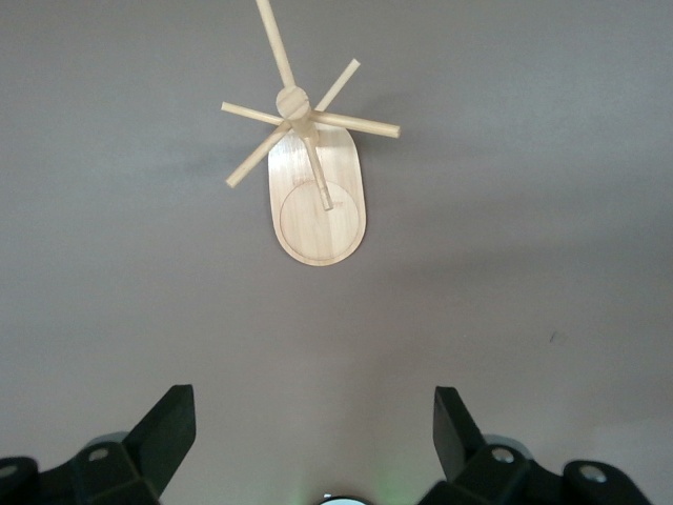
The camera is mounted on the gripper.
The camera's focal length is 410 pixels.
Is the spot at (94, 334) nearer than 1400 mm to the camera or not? Yes.
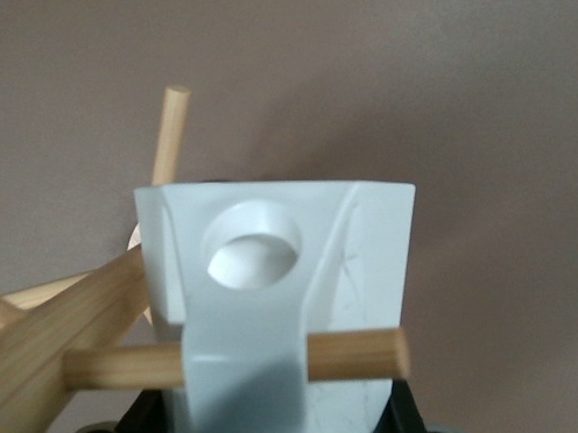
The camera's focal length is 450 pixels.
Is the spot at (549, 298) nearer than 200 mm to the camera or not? No.
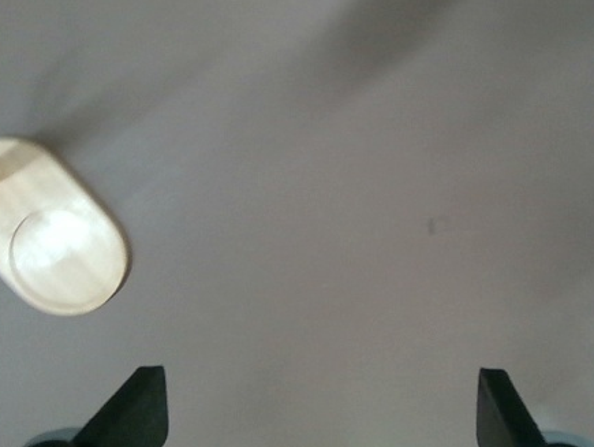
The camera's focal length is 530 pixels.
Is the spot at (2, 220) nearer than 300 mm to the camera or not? No.
